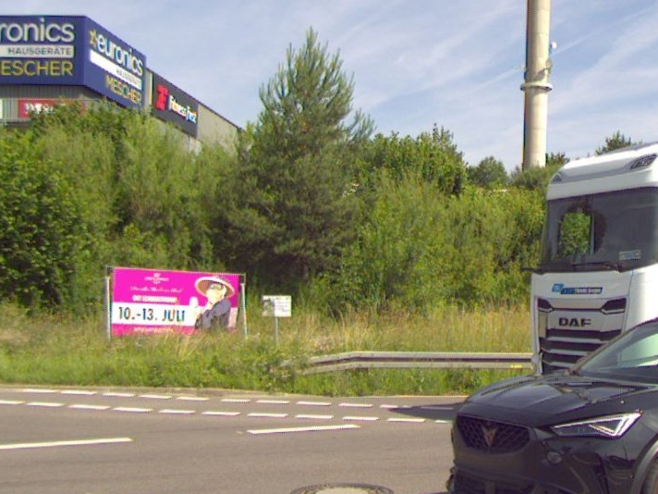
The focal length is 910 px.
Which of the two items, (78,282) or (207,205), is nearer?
(78,282)

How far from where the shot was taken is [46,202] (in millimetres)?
24149

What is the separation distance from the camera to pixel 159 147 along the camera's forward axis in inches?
1147

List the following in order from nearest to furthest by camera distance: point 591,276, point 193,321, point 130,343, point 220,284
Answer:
point 591,276, point 130,343, point 193,321, point 220,284

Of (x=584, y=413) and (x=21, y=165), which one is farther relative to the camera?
(x=21, y=165)

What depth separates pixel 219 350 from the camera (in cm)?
1691

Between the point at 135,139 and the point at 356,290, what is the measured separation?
7.99m

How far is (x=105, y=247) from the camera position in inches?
1020

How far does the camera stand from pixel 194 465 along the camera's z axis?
856cm

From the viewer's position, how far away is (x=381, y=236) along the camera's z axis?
29223 millimetres

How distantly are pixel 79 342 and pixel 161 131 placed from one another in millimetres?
11116

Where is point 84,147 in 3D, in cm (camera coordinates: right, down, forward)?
(-743, -290, 2934)

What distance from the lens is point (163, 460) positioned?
28.9 ft

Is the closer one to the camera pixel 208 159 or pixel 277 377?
pixel 277 377

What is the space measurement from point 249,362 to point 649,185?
8.25m

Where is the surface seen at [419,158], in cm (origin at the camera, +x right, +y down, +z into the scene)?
(387, -358, 3873)

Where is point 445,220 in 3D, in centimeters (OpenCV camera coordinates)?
(469, -101, 3619)

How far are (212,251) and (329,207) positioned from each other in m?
5.38

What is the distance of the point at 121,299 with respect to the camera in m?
22.8

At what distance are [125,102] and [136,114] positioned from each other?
443cm

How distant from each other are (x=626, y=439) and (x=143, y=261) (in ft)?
71.8

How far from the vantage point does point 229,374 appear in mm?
16449

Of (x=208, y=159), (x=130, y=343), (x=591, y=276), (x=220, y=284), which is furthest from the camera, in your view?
(x=208, y=159)
